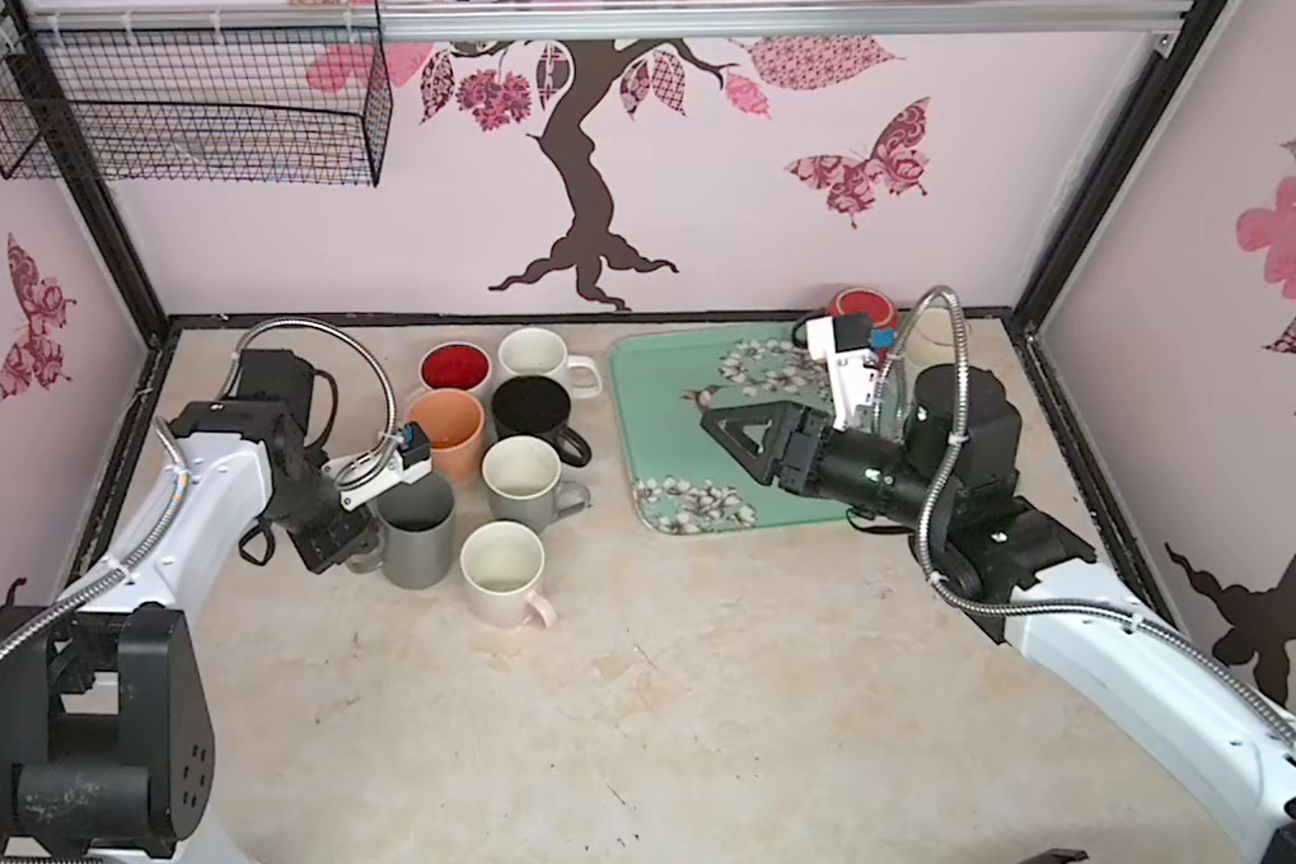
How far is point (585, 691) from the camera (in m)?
0.912
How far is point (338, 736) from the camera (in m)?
0.890
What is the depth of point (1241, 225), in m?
0.913
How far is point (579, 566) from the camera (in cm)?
100.9
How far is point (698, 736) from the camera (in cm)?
88.5
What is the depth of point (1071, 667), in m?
0.548
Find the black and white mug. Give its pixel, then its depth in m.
(523, 406), 1.016 m
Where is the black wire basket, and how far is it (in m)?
(290, 80), 0.961 m
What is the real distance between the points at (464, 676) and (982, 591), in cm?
51.6
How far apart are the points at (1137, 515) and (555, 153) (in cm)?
80.9
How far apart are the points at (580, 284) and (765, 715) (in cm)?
60.4
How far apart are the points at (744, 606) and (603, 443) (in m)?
0.254
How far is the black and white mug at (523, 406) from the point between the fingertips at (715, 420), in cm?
30.1
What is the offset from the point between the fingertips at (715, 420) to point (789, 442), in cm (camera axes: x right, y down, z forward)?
4.0, 1.5, -8.3
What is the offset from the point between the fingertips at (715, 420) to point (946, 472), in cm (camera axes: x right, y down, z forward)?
12.4, 3.1, -16.2
